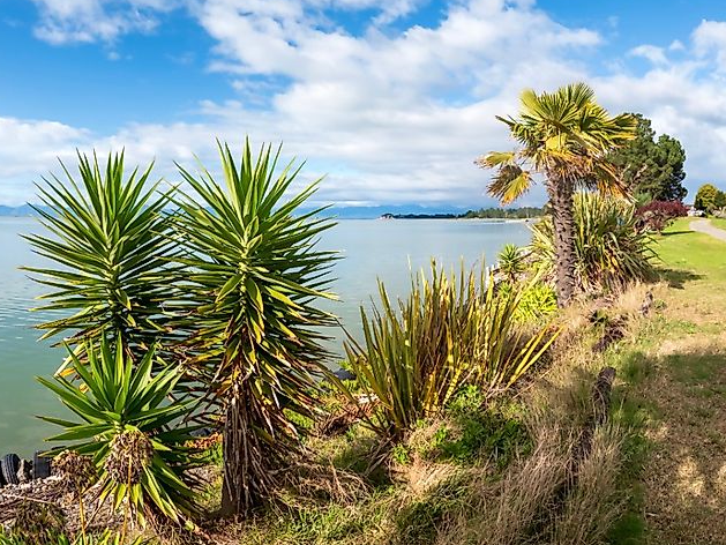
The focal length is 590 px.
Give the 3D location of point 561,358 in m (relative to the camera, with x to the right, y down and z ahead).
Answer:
(2.68, 1.16, 7.95)

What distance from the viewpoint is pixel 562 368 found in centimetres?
744

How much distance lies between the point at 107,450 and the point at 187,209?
1.86 m

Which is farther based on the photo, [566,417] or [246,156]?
[566,417]

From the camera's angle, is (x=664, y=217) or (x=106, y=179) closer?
(x=106, y=179)

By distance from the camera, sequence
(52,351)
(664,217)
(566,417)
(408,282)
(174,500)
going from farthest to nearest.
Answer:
(664,217)
(408,282)
(52,351)
(566,417)
(174,500)

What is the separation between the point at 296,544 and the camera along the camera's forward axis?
14.9ft

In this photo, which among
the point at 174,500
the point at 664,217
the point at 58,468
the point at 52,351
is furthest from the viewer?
the point at 664,217

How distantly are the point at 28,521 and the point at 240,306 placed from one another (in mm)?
1991

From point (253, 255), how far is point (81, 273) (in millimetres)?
1474

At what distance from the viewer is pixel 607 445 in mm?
4999

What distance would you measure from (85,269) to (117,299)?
12.9 inches

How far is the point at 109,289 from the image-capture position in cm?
460

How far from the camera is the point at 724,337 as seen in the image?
9.07 meters

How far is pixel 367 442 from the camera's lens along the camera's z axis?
6587 millimetres

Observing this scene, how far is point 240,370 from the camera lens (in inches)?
182

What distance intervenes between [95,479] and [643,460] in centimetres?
451

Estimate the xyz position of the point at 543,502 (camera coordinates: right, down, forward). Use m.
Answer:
(1.33, 1.70, 4.35)

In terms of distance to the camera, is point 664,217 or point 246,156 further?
point 664,217

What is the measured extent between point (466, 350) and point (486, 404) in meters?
0.66

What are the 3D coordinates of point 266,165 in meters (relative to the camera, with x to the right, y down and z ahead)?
(-0.80, -0.88, 4.82)

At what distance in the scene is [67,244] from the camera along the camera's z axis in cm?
464

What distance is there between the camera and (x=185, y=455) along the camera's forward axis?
15.3ft
